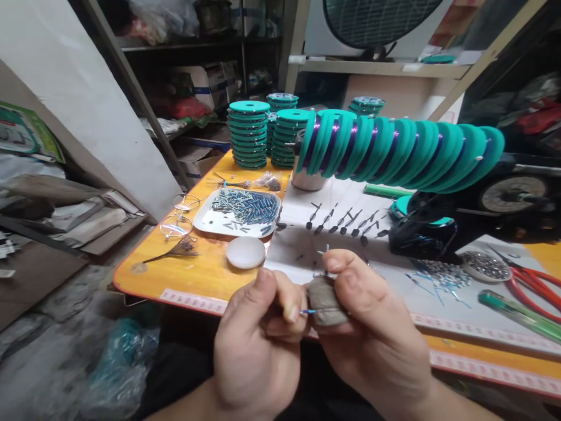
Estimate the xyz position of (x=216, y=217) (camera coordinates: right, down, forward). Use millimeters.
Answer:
(-115, 17, 324)

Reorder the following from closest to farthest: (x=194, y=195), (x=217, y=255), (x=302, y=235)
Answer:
(x=217, y=255)
(x=302, y=235)
(x=194, y=195)

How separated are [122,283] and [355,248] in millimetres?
330

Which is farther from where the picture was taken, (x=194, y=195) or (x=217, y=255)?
(x=194, y=195)

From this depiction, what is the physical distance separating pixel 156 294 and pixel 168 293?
16 mm

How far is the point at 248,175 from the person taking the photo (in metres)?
0.433

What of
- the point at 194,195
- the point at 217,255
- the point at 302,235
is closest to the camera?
the point at 217,255

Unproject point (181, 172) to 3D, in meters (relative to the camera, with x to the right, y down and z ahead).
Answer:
(-0.583, -0.294, 1.034)

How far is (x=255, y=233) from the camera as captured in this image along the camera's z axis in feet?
1.001

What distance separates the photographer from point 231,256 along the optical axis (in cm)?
25.0

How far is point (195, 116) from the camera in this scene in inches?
38.24

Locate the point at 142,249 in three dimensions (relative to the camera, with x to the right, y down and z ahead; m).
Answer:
(-0.209, 0.078, 0.264)

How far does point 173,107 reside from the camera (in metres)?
0.987

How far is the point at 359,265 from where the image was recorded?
0.153 metres

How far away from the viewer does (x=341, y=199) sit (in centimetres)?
38.2

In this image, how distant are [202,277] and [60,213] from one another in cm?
82.5

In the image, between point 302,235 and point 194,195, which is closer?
point 302,235

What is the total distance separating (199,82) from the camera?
997 millimetres

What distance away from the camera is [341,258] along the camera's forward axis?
0.136m

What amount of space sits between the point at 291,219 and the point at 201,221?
0.511 feet

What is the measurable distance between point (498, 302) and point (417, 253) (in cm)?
9.5

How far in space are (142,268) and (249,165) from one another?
34.1cm

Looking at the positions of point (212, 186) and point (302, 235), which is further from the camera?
point (212, 186)
